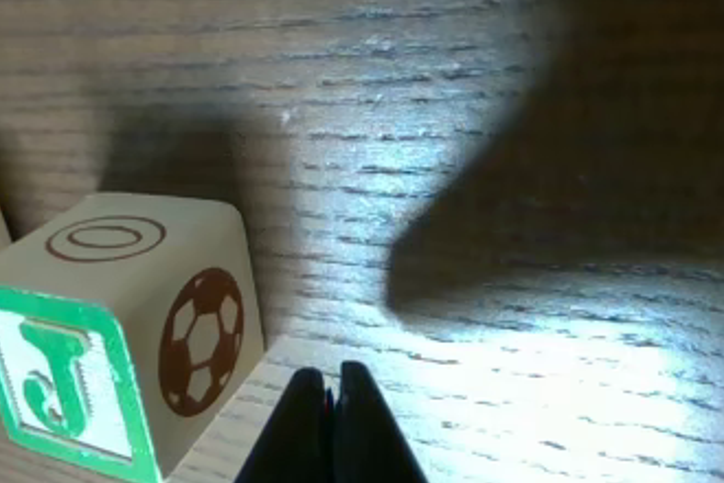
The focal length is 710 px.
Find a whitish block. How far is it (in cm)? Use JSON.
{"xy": [112, 301], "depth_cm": 8.8}
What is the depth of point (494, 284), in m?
0.096
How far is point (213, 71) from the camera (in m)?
0.102
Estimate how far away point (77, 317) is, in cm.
8.9
